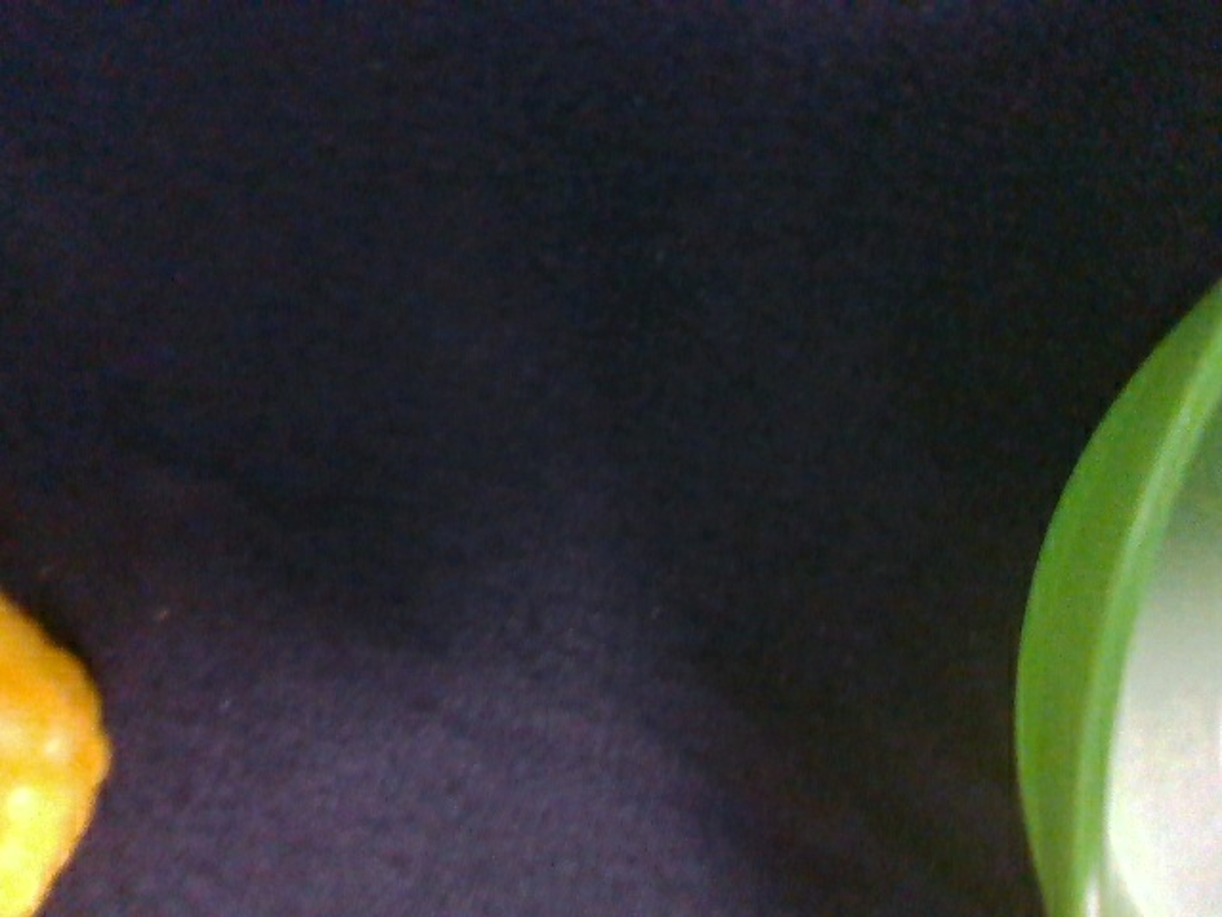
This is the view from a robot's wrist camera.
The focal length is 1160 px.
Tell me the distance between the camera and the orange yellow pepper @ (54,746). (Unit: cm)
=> Approximately 9.3 centimeters
